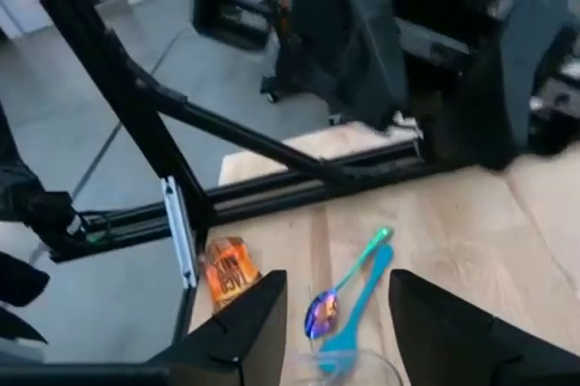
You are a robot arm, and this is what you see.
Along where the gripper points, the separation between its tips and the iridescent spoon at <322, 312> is 27 centimeters.
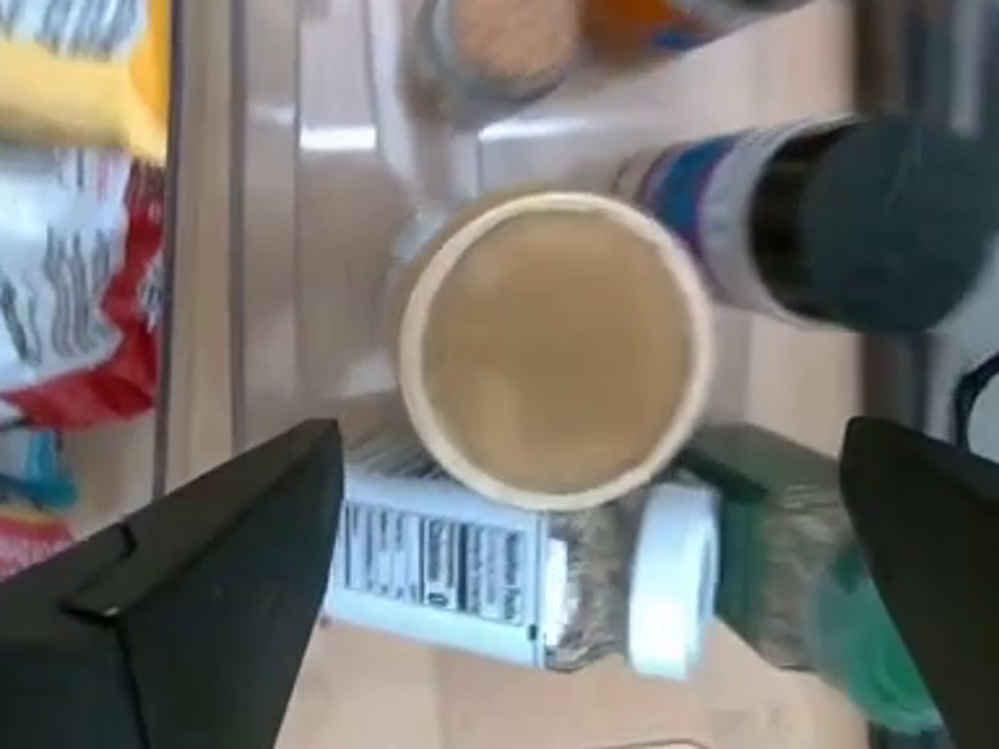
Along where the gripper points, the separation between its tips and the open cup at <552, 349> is 4 centimeters.
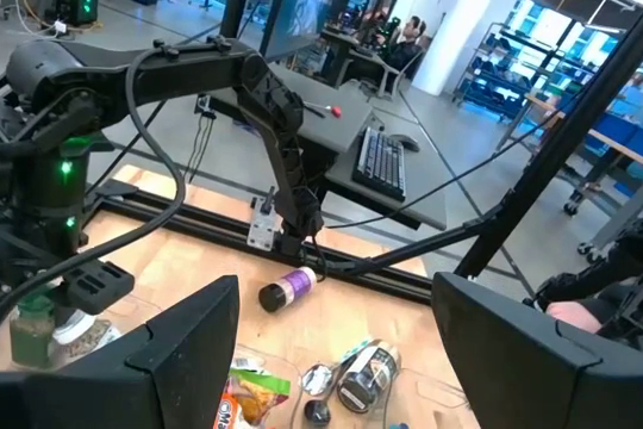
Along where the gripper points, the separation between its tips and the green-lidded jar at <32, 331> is 24 centimeters.
